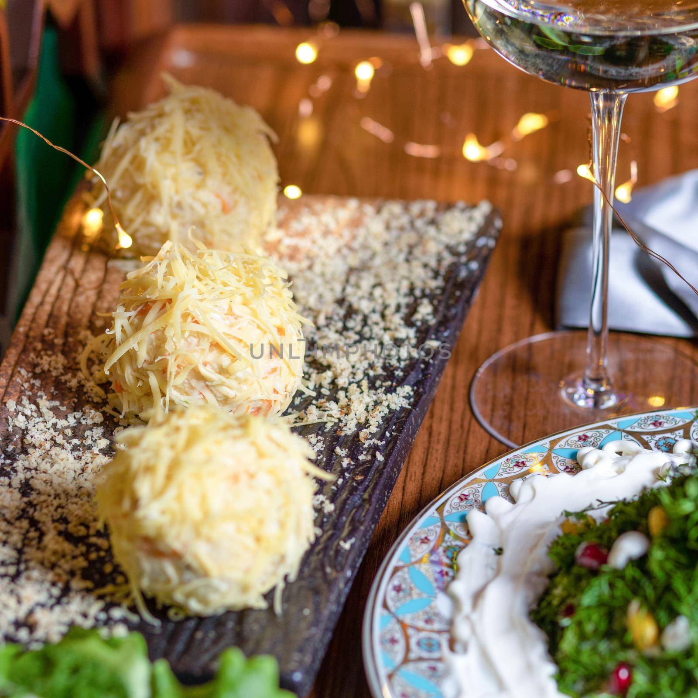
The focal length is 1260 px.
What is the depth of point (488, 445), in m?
0.37
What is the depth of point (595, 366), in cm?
38.4
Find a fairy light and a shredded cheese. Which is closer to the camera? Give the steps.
Fairy light: at (627, 186), depth ~ 41.3 cm
Shredded cheese: at (209, 509), depth ~ 28.5 cm
Comparison: 28.5 < 41.3
Closer to the camera: shredded cheese
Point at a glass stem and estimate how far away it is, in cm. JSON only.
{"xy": [602, 234], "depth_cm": 36.9}
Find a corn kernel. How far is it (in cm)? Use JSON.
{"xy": [641, 627], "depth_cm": 27.9}
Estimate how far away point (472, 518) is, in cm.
31.6
